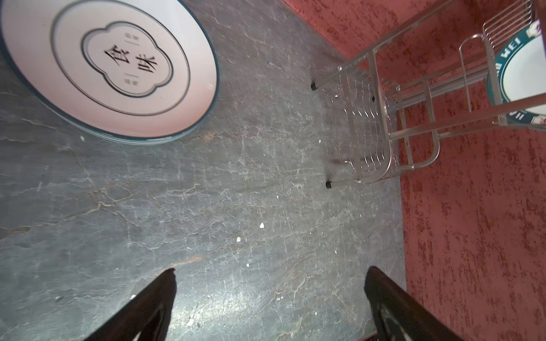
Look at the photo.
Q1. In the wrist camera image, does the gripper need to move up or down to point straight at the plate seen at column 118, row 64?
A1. Up.

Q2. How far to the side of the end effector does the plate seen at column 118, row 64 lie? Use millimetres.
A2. Left 181 millimetres.

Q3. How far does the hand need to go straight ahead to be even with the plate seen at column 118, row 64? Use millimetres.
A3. Around 193 millimetres.

